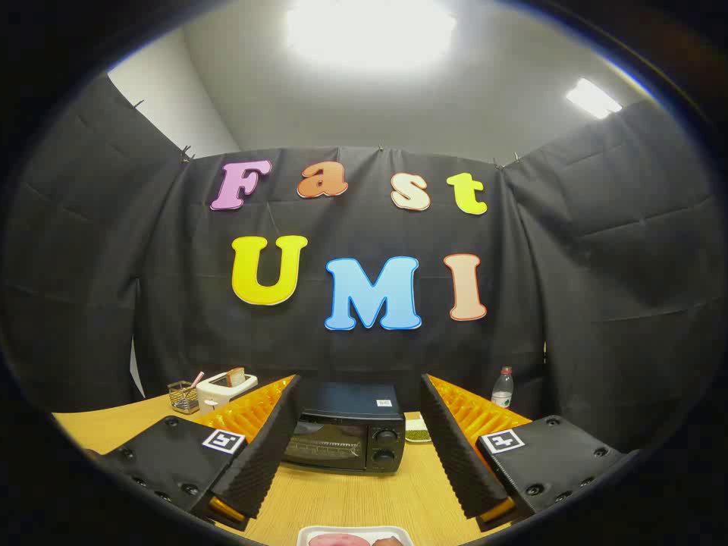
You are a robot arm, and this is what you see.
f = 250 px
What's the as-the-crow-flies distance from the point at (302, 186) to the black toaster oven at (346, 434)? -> Approximately 1123mm
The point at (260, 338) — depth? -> Approximately 824mm
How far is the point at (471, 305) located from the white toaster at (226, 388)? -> Approximately 899mm
